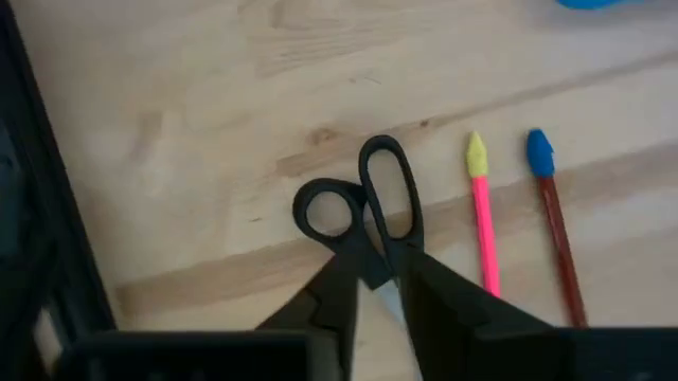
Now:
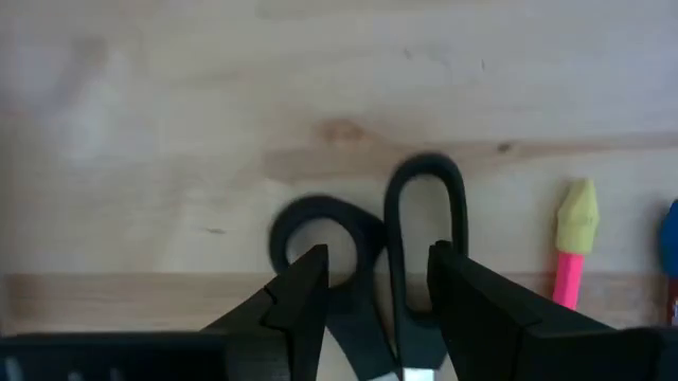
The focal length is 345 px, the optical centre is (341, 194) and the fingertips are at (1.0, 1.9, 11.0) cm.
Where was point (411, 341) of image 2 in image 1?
[397, 259]
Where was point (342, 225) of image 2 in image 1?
[337, 193]
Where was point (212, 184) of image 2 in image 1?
[247, 189]
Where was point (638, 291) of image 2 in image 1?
[526, 191]
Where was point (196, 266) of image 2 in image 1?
[247, 246]
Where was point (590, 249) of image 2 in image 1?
[487, 171]
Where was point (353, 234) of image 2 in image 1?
[345, 197]
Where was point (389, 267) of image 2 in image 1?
[372, 214]
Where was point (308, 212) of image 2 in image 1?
[314, 190]
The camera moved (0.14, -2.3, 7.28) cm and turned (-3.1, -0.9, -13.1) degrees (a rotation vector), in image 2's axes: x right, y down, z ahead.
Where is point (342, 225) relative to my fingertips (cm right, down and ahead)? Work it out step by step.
Same point in image 1: (337, 193)
Lens distortion: small
Without the rotation = (337, 193) rotated by (3.1, 0.9, 13.1) degrees = (345, 174)
Disparity in y = 174 − 225 = -51 px
Pixels from centre = 174 − 194 = -20 px
Depth = (focal length × move down − pixels from centre × move ahead) / disparity = (345 × (-2.3) − (-20) × 7.28) / (-51) = (-793.5 − (-145.6)) / (-51) = -647.9 / (-51) = 12.7 cm
Right of the camera = (x − centre x) × depth / focal length = (342 − 341) × 12.7 / 345 = 0.0 cm
Down from the camera = (y − centre y) × depth / focal length = (225 − 194) × 12.7 / 345 = 1.1 cm
From the fingertips = (right, down, depth) − fingertips = (0.0, 1.1, 12.7) − (1.0, 1.9, 11.0) = (-1.0, -0.8, 1.7) cm
If I closed now, would that point be between the fingertips? no
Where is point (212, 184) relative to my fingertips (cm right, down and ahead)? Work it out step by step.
Same point in image 1: (247, 189)
Lens distortion: small
Without the rotation = (247, 189) rotated by (3.1, 0.9, 13.1) degrees = (258, 150)
Disparity in x = 258 − 212 = 46 px
Pixels from centre = 258 − 341 = -83 px
Depth = (focal length × move right − pixels from centre × move ahead) / disparity = (345 × 0.14 − (-83) × 7.28) / 46 = (48.3 − (-604.24)) / 46 = 652.54 / 46 = 14.2 cm
Right of the camera = (x − centre x) × depth / focal length = (212 − 341) × 14.2 / 345 = -5.3 cm
Down from the camera = (y − centre y) × depth / focal length = (184 − 194) × 14.2 / 345 = -0.4 cm
From the fingertips = (right, down, depth) − fingertips = (-5.3, -0.4, 14.2) − (1.0, 1.9, 11.0) = (-6.3, -2.3, 3.2) cm
If I closed now, would that point be between the fingertips? no
